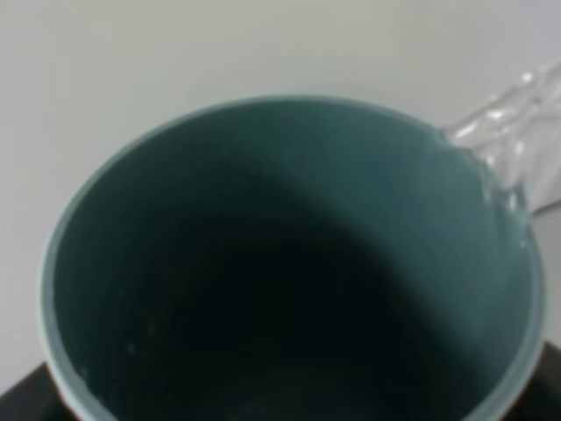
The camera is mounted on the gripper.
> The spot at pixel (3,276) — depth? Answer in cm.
About 28.9 cm
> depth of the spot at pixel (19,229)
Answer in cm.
About 29.7 cm
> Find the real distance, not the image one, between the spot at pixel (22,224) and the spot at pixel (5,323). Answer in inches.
About 2.1 in
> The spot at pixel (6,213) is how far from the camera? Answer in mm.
About 300 mm
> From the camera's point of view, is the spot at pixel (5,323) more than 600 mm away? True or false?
False
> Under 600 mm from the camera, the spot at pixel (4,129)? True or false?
True
